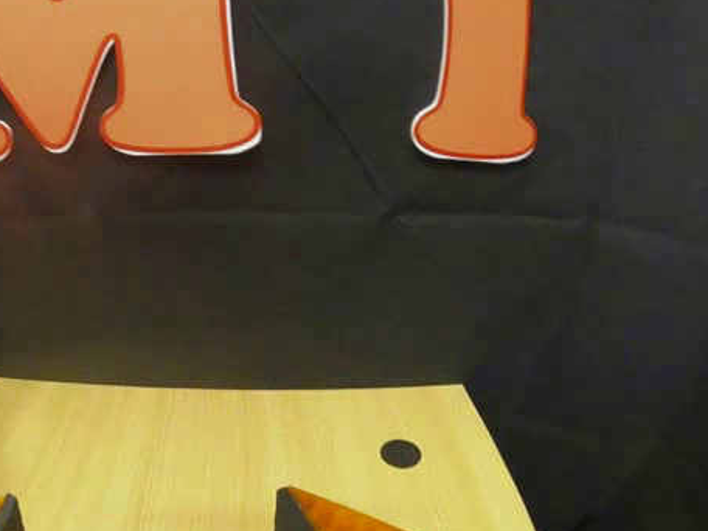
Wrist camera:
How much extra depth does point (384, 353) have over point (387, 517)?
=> By about 19.6 cm.
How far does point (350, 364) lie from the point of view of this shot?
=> Looks like 75.3 cm.
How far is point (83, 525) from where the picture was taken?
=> 44.9 cm or so.
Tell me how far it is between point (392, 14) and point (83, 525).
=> Estimated: 74.0 cm.
